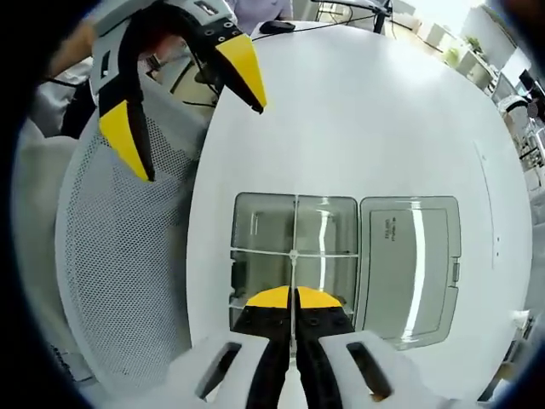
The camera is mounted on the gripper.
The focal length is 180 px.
| point [235, 97] observed depth | 25.8 centimeters |
| the white table located at [358, 111] camera range | 24.3 centimeters |
| point [192, 181] depth estimate | 24.4 centimeters |
| Distance (the white table located at [358, 111], point [272, 256]) | 25.1 centimeters |
| more distant of point [180, 74] / point [246, 101] | point [180, 74] |
| point [272, 256] depth value | 19.8 centimeters |
